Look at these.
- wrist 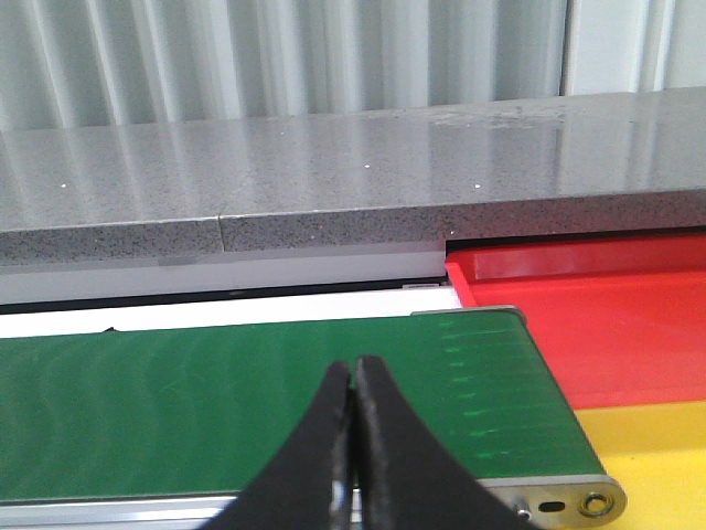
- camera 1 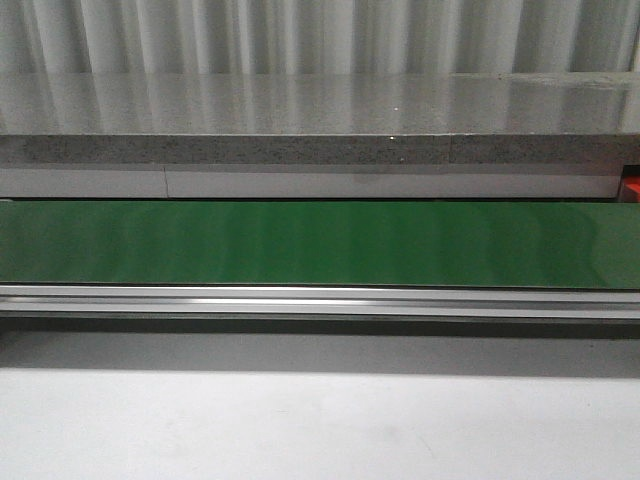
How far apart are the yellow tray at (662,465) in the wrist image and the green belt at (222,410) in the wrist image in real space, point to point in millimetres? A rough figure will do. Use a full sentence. The Euclidean distance from the yellow tray at (662,465) in the wrist image to the green belt at (222,410) in the wrist image measures 267 millimetres.
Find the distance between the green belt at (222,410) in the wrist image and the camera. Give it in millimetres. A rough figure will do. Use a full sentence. The estimated depth of the green belt at (222,410) in the wrist image from the camera is 304 millimetres.
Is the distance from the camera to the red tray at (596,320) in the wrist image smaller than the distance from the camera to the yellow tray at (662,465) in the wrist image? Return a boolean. false
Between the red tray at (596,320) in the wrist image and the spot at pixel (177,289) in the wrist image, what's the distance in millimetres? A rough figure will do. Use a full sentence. The red tray at (596,320) in the wrist image and the spot at pixel (177,289) in the wrist image are 413 millimetres apart.
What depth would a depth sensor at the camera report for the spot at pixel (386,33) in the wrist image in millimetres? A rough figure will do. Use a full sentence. From where the picture was taken, the spot at pixel (386,33) in the wrist image is about 1062 millimetres away.
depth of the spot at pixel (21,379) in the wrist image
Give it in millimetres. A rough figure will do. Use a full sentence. The spot at pixel (21,379) in the wrist image lies at roughly 343 millimetres from the camera.
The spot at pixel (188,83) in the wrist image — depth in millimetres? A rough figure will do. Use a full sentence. Seen from the camera, the spot at pixel (188,83) in the wrist image lies at a depth of 1106 millimetres.
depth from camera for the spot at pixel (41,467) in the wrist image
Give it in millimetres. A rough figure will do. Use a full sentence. Seen from the camera, the spot at pixel (41,467) in the wrist image lies at a depth of 272 millimetres.
